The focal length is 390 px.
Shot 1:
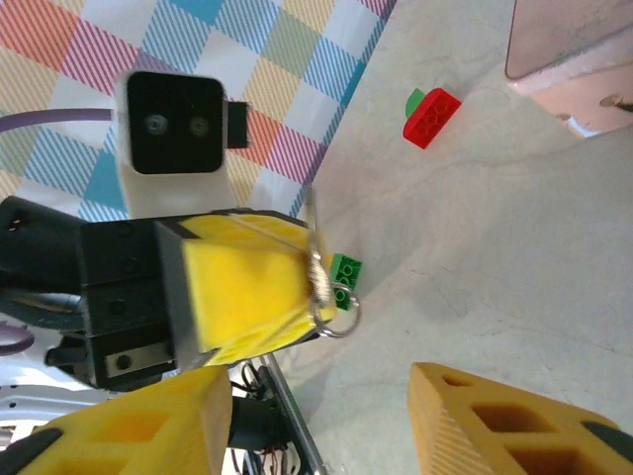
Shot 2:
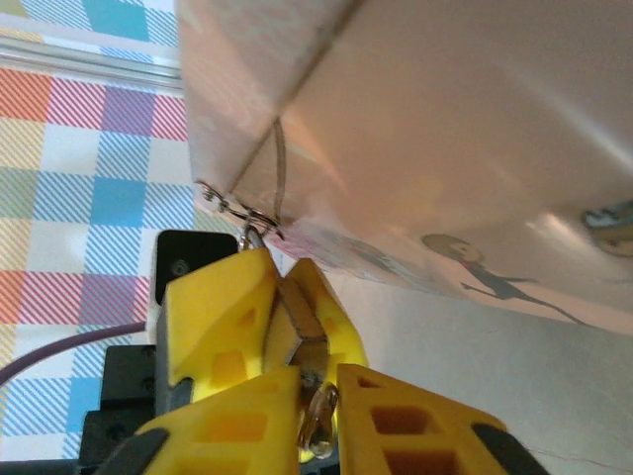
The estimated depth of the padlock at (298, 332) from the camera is 3.6 inches.
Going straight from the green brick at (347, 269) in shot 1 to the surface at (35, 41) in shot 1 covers 22.3 inches.
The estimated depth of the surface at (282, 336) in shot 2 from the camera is 3.8 inches.
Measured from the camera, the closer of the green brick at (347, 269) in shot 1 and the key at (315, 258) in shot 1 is the key.
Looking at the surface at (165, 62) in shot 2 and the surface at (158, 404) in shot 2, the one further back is the surface at (165, 62) in shot 2.
